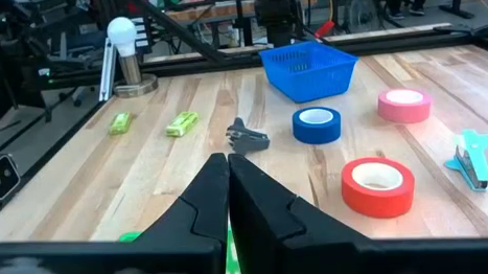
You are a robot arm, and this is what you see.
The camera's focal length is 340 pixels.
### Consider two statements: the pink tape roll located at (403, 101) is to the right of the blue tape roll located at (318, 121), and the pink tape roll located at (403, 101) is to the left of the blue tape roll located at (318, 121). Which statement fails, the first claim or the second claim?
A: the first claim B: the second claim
B: the second claim

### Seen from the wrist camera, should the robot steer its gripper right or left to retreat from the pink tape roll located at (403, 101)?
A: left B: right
A: left

